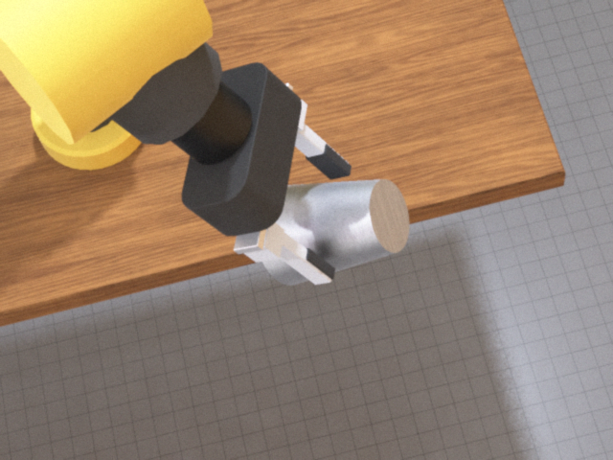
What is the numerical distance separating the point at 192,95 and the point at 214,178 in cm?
6.7

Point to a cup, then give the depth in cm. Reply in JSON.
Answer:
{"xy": [342, 223], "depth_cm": 83.5}

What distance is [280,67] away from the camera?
4.437 ft

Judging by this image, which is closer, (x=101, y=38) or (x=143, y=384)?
(x=101, y=38)

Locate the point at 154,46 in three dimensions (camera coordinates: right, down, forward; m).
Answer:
(-0.078, -0.094, 0.683)

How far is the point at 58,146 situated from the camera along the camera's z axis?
1.296 metres

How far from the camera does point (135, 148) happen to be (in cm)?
132.1

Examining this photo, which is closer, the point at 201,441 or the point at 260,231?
the point at 260,231

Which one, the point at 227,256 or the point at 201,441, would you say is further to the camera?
the point at 201,441

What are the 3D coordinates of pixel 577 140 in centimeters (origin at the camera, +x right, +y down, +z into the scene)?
(45.8, -15.2, 225.0)

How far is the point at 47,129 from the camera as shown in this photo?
1.306 meters

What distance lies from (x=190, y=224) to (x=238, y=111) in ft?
1.743

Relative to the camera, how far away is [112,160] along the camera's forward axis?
1.311m

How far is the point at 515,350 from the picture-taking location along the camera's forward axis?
2.099 meters

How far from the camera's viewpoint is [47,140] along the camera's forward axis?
1301mm

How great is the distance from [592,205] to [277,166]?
1.495 meters

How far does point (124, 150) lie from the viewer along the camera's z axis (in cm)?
131.0

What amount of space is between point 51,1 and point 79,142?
64.2 cm
